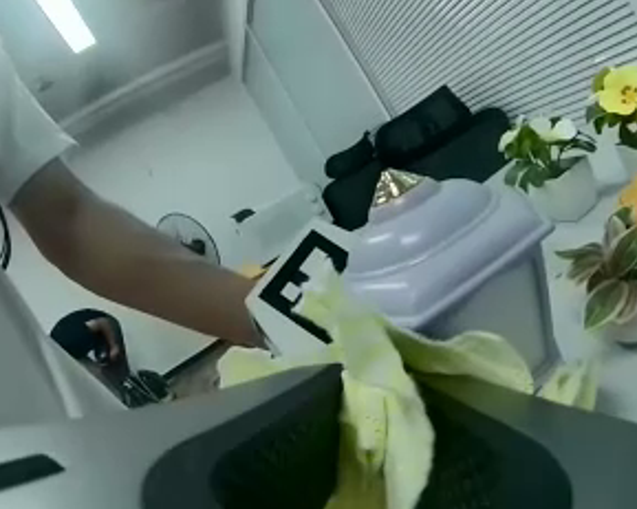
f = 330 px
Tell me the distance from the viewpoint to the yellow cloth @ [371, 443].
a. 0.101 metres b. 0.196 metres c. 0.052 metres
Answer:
a.
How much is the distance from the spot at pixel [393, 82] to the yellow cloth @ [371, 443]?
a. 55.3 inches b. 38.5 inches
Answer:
a.
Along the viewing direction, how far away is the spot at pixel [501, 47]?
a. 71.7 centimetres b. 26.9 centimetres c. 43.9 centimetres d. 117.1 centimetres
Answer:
a.
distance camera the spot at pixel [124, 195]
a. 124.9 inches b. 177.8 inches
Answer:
a.
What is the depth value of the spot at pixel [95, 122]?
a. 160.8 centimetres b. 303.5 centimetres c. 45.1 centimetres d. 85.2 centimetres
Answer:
b.
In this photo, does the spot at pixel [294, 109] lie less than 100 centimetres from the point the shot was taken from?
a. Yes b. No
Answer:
b.
